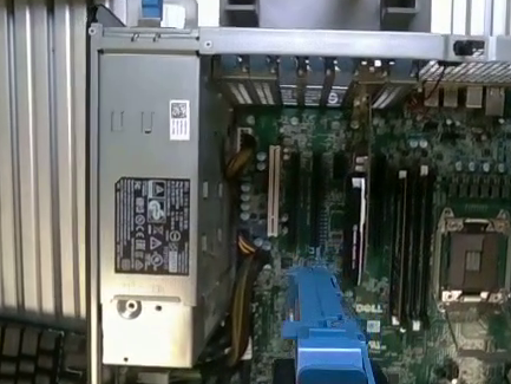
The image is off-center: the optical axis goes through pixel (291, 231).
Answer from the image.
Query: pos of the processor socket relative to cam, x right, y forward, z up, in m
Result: (0.180, 0.455, -0.015)
